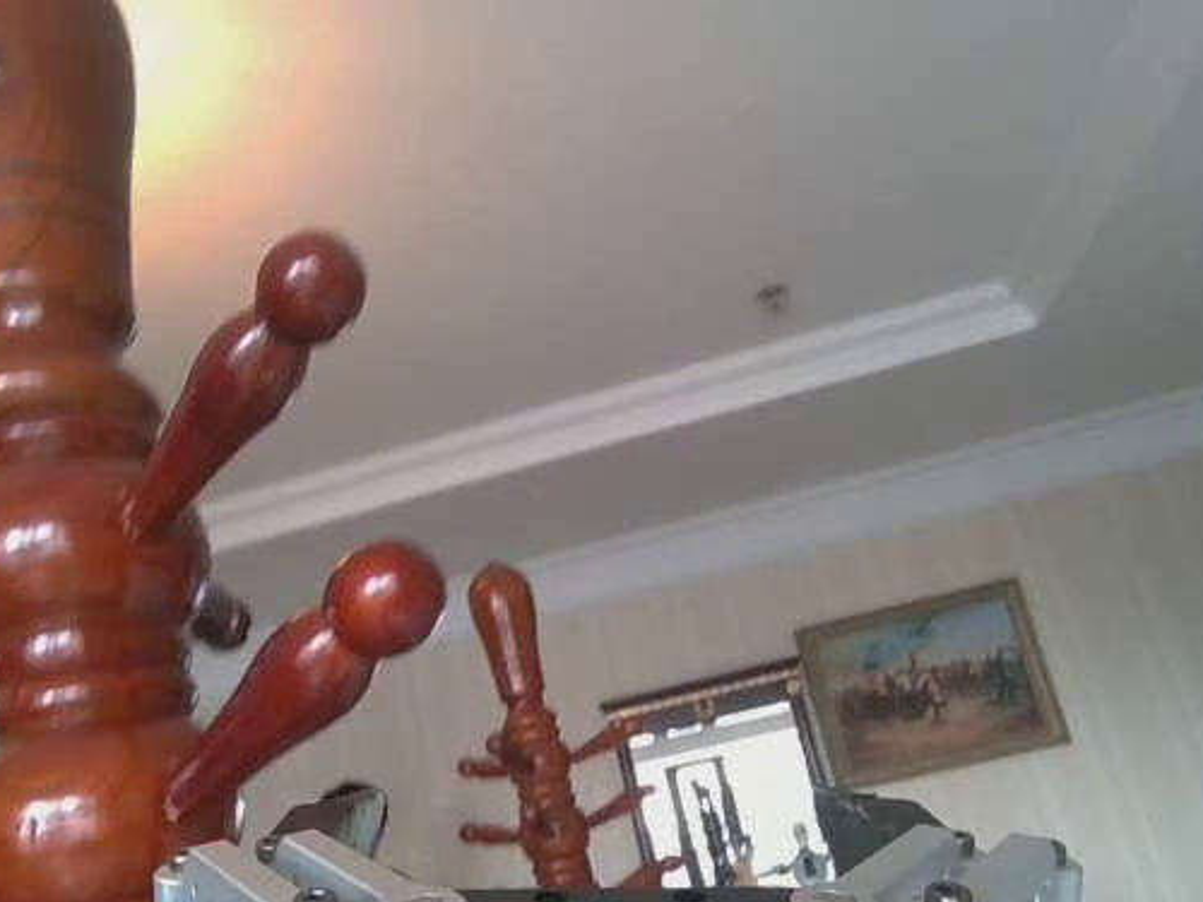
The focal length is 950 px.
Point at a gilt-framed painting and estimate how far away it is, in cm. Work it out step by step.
Pixel: (934, 684)
Edges: (815, 713), (1042, 659)
Apparent span = sqrt((1042 - 815)^2 + (713 - 659)^2) = 233 px
Actual span: about 81.1 cm
Depth = focal length * actual span / apparent span = 950 * 81.1 / 233 = 330.7 cm
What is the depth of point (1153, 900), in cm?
311.9
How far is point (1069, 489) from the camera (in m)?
3.449
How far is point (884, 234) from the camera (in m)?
2.263
